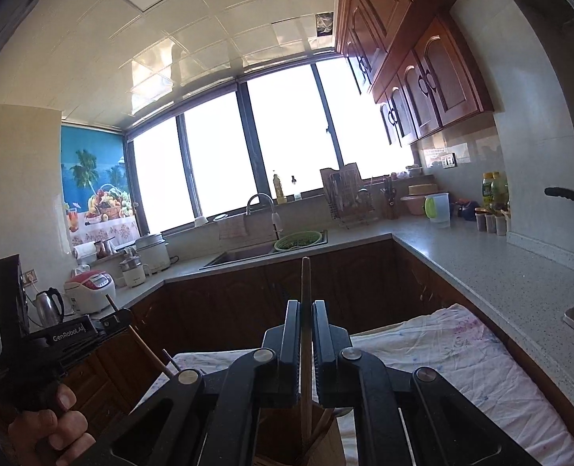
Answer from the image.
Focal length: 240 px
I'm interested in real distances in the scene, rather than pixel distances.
The vector from the spot at pixel [190, 62] to the spot at pixel [237, 320] has a length of 1.87 m.
The vector from the spot at pixel [352, 137] to the spot at pixel [326, 40] has a length of 0.87 m.
The vector from the spot at pixel [354, 261] to the spot at pixel [364, 192] has a length of 0.50 m.
